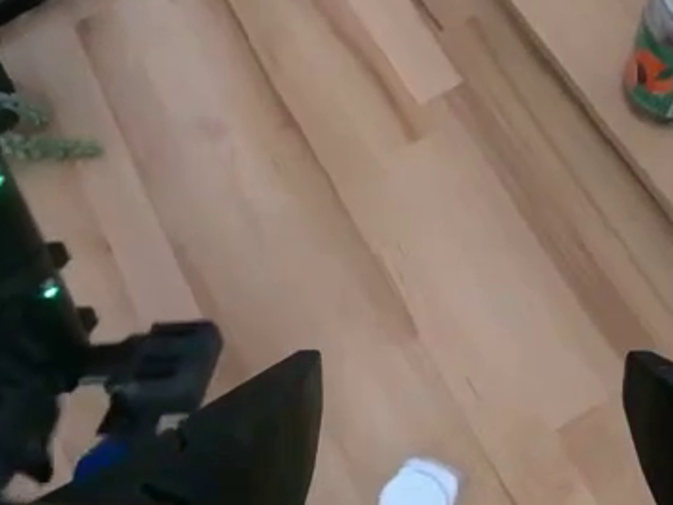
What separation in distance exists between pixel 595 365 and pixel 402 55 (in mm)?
298

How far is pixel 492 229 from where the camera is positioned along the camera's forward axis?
45.1 centimetres

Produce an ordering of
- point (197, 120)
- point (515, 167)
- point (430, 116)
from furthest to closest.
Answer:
1. point (197, 120)
2. point (430, 116)
3. point (515, 167)

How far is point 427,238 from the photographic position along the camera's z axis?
463 millimetres

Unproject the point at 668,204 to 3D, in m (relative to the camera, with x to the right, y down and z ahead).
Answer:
(0.222, -0.032, 0.381)

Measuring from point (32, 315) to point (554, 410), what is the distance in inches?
12.39

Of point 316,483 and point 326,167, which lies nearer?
point 316,483

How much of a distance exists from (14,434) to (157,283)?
0.811ft

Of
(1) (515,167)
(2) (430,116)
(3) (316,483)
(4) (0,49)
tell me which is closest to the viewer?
(3) (316,483)

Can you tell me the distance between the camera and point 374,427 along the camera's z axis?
430 mm

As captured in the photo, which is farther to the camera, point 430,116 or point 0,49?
point 0,49

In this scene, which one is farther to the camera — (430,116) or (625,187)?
(430,116)

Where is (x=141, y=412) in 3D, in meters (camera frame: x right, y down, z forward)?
(-0.090, 0.075, 0.298)

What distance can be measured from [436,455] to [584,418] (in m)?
0.105

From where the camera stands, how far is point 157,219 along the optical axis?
53.0cm

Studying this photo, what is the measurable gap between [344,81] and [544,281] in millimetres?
239

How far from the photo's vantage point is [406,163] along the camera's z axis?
0.487 m

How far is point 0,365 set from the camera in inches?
10.96

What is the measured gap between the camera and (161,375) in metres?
0.299

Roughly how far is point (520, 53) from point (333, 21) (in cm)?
16.8

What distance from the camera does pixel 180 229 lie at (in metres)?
0.522

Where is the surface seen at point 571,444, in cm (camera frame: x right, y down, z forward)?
(15.9, 13.0, 39.1)

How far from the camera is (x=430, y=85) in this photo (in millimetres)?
502
